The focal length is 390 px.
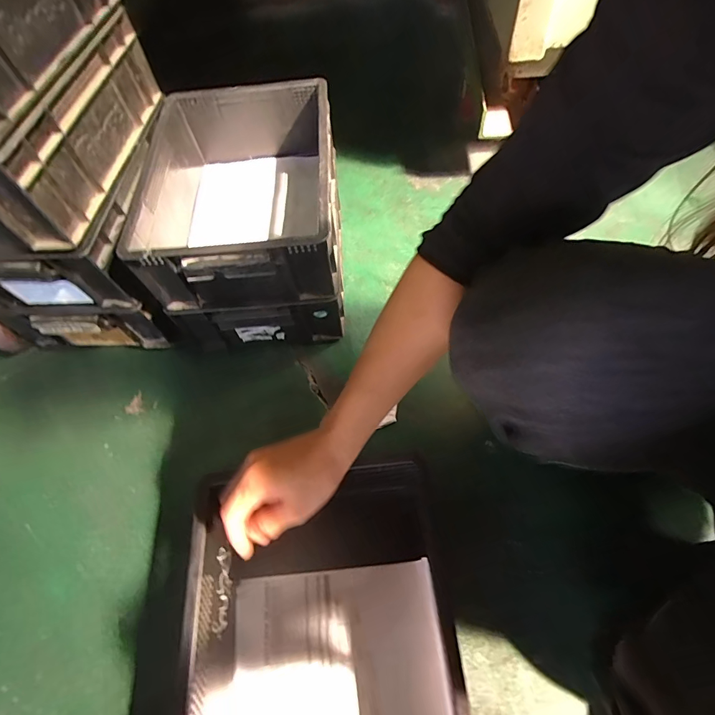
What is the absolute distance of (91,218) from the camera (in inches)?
18.25

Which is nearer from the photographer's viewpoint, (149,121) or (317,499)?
(317,499)

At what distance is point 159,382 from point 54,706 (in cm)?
40.1

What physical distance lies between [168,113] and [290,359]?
40.8 centimetres

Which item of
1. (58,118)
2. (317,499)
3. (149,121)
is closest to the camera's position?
(317,499)

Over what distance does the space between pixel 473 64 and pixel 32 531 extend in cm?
117.5

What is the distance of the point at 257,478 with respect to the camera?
309 mm

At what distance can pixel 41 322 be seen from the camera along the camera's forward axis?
1.884ft

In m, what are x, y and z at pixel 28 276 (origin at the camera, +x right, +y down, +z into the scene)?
(-0.412, -0.101, 0.494)

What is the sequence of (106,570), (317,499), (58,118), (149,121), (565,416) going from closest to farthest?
(565,416)
(317,499)
(58,118)
(106,570)
(149,121)

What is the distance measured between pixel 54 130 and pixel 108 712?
638 mm

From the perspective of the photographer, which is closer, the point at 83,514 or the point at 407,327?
the point at 407,327

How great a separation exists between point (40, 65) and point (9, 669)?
0.683 meters

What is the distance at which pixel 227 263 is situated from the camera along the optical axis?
45.1cm

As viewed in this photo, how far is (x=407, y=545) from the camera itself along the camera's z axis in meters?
0.488

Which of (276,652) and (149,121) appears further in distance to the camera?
(149,121)

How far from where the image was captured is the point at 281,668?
0.435 m

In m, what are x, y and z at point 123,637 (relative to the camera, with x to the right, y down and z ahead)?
(-0.278, 0.333, 0.468)

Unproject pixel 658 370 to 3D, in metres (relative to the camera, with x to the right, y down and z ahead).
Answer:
(0.137, 0.006, 0.179)

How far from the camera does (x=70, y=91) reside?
0.441m

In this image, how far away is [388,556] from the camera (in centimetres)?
48.3

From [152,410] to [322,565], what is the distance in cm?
34.7

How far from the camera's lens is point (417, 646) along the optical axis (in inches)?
16.90
